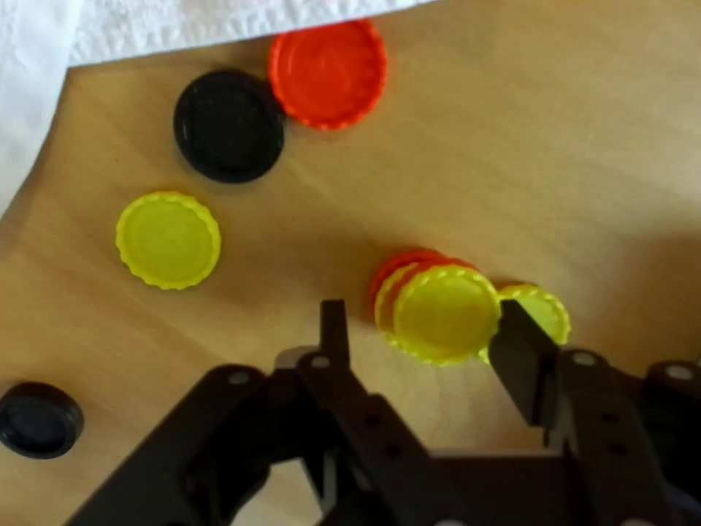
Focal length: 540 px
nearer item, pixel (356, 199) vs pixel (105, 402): Pixel (356, 199).
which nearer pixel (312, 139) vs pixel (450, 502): Pixel (450, 502).
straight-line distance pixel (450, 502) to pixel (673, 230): 13.5 centimetres.
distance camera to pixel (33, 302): 17.8 centimetres.
